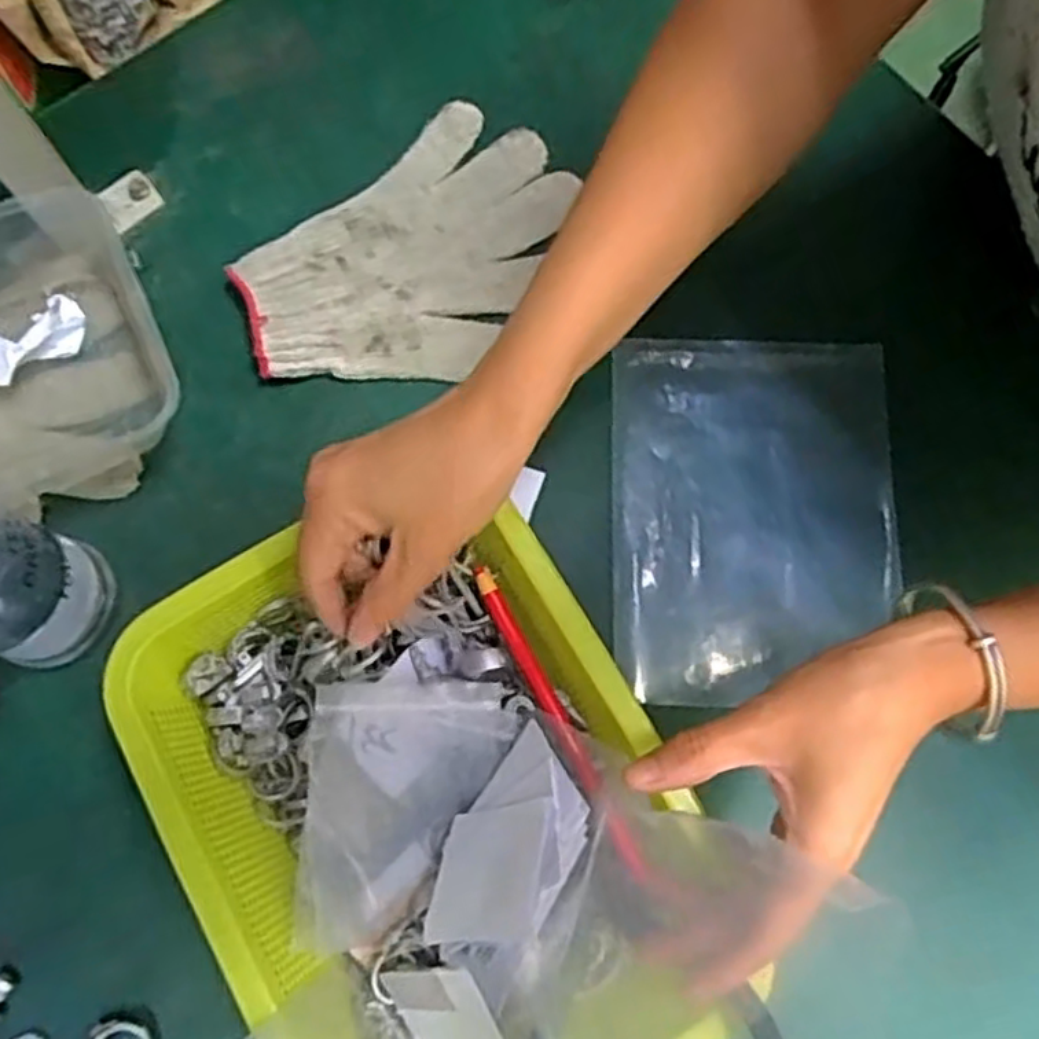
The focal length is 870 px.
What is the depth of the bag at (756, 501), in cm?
45.7
